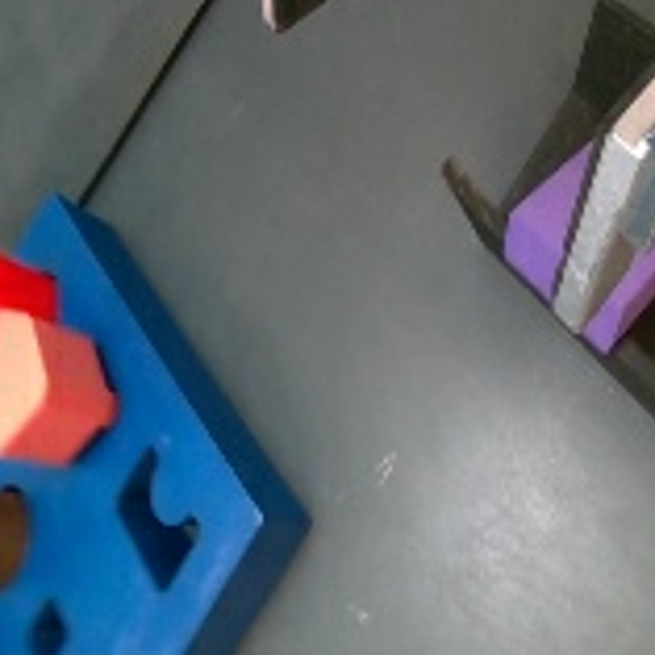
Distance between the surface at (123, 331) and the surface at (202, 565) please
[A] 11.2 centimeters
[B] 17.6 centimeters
[A]

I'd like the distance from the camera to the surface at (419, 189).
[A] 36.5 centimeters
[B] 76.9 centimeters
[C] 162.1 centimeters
[A]

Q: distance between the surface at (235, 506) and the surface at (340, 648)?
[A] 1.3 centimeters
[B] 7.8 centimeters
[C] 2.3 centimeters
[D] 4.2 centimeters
[B]

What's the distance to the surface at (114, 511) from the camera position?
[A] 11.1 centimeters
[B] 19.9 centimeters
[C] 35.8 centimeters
[C]

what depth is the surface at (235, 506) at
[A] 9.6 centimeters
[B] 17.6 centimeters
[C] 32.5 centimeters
[C]

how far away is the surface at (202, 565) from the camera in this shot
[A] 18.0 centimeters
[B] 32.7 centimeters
[B]

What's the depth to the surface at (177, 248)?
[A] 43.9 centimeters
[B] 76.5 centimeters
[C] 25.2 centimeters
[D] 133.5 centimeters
[A]

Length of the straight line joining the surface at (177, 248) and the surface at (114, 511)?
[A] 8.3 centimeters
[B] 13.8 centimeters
[B]

